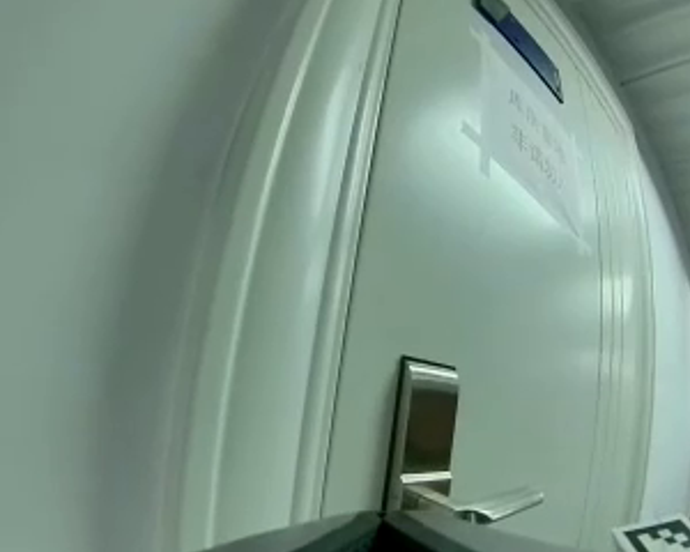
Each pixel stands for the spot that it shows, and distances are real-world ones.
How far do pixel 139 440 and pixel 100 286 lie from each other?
87mm

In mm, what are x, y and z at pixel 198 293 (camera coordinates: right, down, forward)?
(-85, 9, 194)

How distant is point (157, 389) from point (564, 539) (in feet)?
2.10

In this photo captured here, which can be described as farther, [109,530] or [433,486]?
[433,486]

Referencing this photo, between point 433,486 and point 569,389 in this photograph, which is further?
point 569,389

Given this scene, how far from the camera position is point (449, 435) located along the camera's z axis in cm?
28.9

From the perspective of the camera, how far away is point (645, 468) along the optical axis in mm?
649

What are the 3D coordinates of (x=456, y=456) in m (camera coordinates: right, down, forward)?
(0.110, 0.177, 0.302)

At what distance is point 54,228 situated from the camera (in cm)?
16.1

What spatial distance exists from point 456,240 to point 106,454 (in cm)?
33.8

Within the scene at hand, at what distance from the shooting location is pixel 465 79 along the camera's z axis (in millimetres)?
414

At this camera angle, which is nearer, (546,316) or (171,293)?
(171,293)

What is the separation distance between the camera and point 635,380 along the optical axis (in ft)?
2.18

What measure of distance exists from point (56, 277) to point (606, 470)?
2.831 ft

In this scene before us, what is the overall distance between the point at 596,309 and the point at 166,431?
2.215ft

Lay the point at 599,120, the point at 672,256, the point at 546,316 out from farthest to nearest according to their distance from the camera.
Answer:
the point at 672,256 > the point at 599,120 > the point at 546,316

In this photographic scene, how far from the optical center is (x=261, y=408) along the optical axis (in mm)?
197

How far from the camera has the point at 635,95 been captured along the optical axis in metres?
1.21

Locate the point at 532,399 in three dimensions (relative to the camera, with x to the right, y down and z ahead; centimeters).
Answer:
(24.1, 15.3, 38.9)

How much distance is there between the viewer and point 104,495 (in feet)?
0.48

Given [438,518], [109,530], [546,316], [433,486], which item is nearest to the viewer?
[438,518]

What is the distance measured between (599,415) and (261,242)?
25.84 inches

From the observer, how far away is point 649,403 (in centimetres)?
69.8
